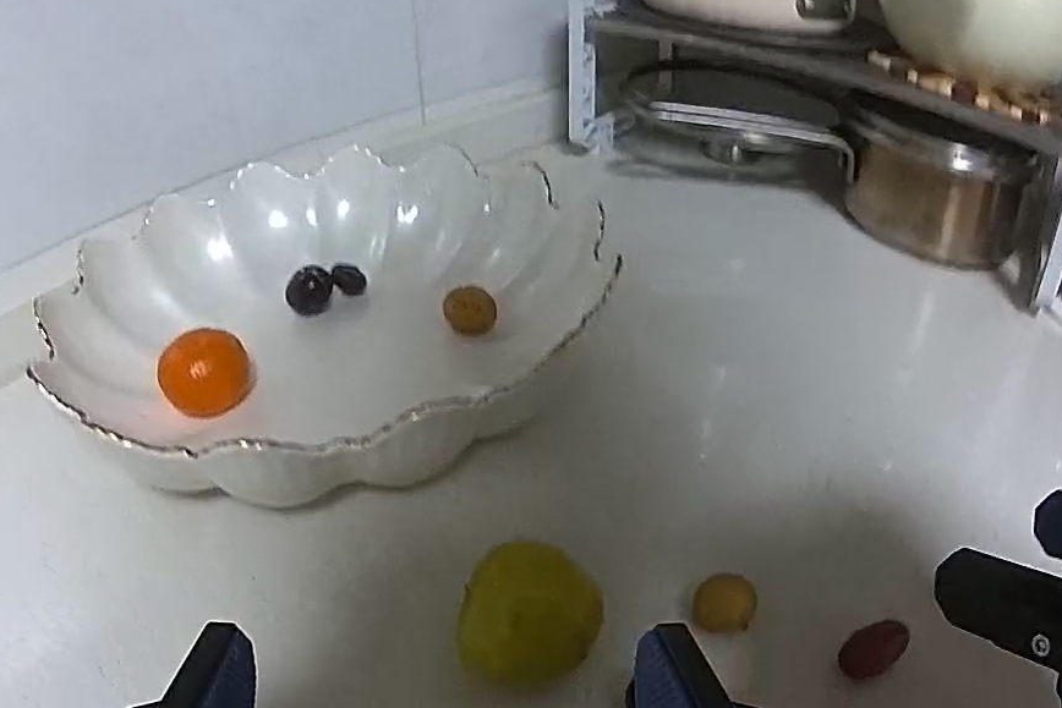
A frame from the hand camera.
Prompt: If a grayscale depth render shows close things white and distant things black, which would be blacker, the green-yellow fruit seen at (530, 614) or the orange fruit seen at (204, 377)?
Response: The orange fruit.

Prompt: Suppose the green-yellow fruit seen at (530, 614) and the orange fruit seen at (204, 377) were aligned directly in front of the lens, one behind the other. Which would hide the other, the orange fruit seen at (204, 377) or the green-yellow fruit seen at (530, 614)?
Response: The green-yellow fruit.

Prompt: If a zoomed-in crop is centered on the orange fruit seen at (204, 377) and I want it on the green-yellow fruit seen at (530, 614) instead, which way do I slide the crop, left or right?
Response: Right.

Prompt: Suppose the image is rotated so its left edge becomes the top edge. Would the green-yellow fruit seen at (530, 614) be above or below the orange fruit seen at (204, 377)?
Response: Below.

